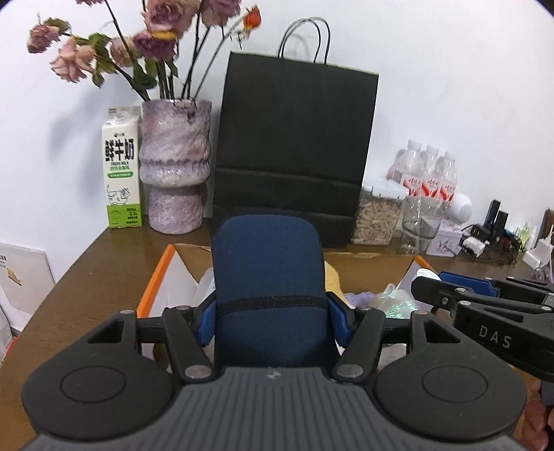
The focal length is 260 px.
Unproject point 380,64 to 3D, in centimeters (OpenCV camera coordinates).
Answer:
(22.5, -36.1, 43.6)

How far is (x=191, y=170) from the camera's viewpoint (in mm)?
406

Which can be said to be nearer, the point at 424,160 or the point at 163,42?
the point at 163,42

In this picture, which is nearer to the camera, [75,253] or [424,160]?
[424,160]

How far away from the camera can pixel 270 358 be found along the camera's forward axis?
0.107 m

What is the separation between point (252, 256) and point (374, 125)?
0.498m

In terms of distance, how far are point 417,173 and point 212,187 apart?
442 millimetres

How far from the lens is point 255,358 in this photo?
108 mm

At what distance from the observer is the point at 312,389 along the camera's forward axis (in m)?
0.053

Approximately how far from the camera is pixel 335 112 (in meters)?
0.381

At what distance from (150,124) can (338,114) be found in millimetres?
308

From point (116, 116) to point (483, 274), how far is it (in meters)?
0.823

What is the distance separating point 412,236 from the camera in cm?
47.0

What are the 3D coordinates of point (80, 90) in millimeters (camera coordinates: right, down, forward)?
(-449, -328, 399)

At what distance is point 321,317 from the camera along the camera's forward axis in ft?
0.393

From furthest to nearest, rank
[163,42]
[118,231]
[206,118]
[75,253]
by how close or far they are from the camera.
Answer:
[75,253], [118,231], [206,118], [163,42]

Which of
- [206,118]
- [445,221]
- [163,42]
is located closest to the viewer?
[163,42]

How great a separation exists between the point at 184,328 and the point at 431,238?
1.745 ft

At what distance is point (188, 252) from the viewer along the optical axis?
0.952 ft

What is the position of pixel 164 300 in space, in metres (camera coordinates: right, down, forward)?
(-0.104, 0.064, 0.222)

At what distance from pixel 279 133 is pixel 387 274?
0.893 ft

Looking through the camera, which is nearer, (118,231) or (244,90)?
(244,90)

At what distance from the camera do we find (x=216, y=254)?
13.8 cm
